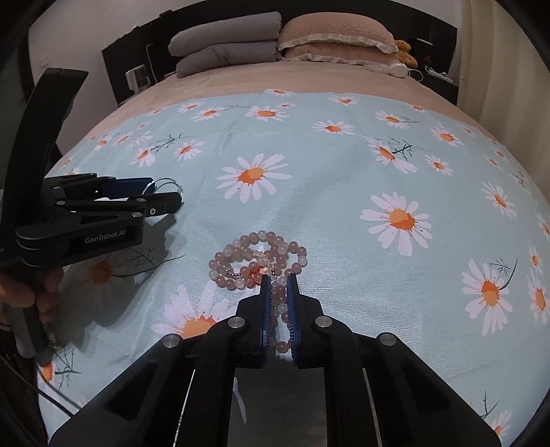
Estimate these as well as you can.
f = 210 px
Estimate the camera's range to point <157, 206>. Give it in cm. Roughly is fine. The camera sees point <157, 206> at a depth of 15 centimeters.
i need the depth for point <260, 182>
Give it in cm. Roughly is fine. Relative to the camera, point <260, 182> sits at a depth of 18 centimeters.
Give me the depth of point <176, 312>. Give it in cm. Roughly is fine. Measured from the camera, point <176, 312> is 11 centimeters away.
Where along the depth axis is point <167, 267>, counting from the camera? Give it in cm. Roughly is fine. The camera depth at point <167, 267> is 13 centimeters.
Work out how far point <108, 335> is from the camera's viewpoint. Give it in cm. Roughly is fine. The estimated depth of point <108, 335> from the camera is 10 centimeters.
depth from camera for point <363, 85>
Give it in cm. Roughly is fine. The z-distance from the camera to point <363, 85> is 43 centimeters.
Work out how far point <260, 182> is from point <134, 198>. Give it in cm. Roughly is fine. Measured point to point, point <260, 182> and point <134, 198> are 10 centimeters apart.
